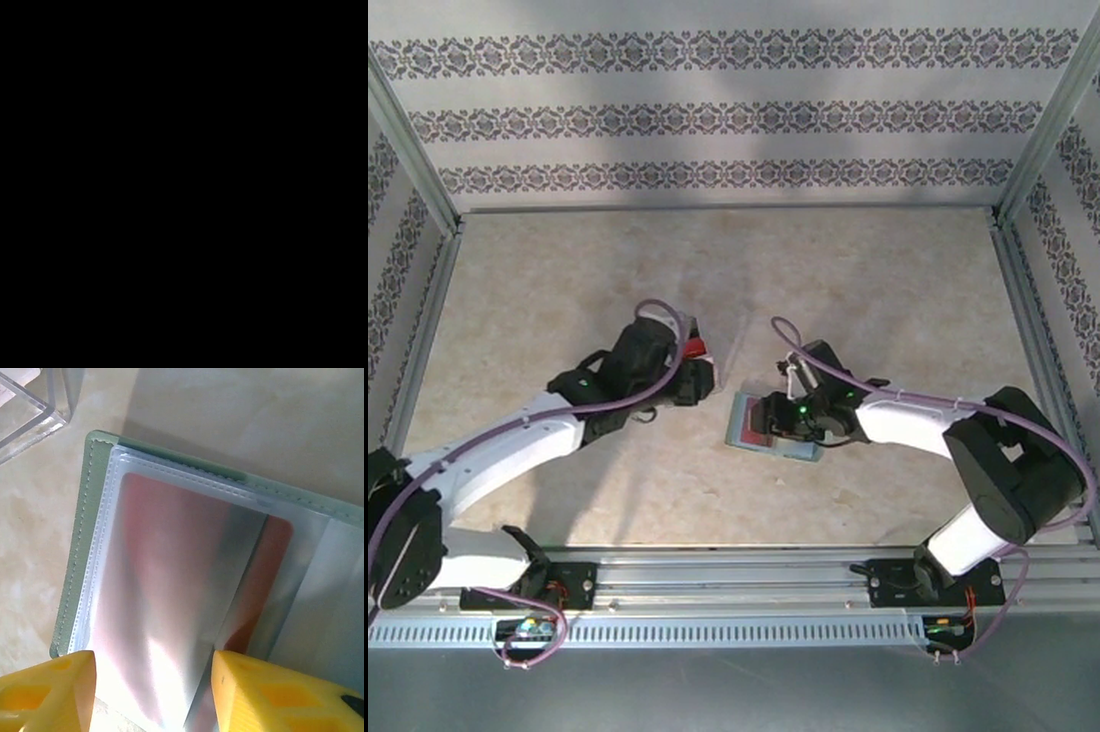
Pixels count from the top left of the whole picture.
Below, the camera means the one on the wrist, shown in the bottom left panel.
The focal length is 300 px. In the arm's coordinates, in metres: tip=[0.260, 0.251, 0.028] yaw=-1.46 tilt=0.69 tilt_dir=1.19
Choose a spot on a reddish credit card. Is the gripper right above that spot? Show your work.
Reddish credit card: pixel (161, 588)
Spot straight below the gripper: (171, 654)
Error right in the picture: about -0.004 m
Error up in the picture: about 0.023 m
Picture right, in the arm's axes = (cos(yaw), sin(yaw)) = (cos(-1.46), sin(-1.46)) = (0.111, -0.994)
Picture up, in the arm's axes = (-sin(yaw), cos(yaw)) = (0.994, 0.111)
Move = error right * picture right + error up * picture up = -0.004 * (0.111, -0.994) + 0.023 * (0.994, 0.111) = (0.022, 0.007) m
Target = tip + move = (0.260, 0.251) + (0.022, 0.007) = (0.282, 0.258) m
Distance to move = sqrt(0.022^2 + 0.007^2) = 0.023 m
Lined up (within 0.02 m)? 0.023 >= 0.02, so no
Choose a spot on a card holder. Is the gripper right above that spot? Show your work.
Card holder: pixel (82, 542)
Spot straight below the gripper: (171, 654)
Error right in the picture: about -0.042 m
Error up in the picture: about 0.036 m
Picture right, in the arm's axes = (cos(yaw), sin(yaw)) = (cos(-1.46), sin(-1.46)) = (0.111, -0.994)
Picture up, in the arm's axes = (-sin(yaw), cos(yaw)) = (0.994, 0.111)
Move = error right * picture right + error up * picture up = -0.042 * (0.111, -0.994) + 0.036 * (0.994, 0.111) = (0.031, 0.046) m
Target = tip + move = (0.260, 0.251) + (0.031, 0.046) = (0.291, 0.297) m
Distance to move = sqrt(0.031^2 + 0.046^2) = 0.055 m
Lined up (within 0.02 m)? 0.055 >= 0.02, so no
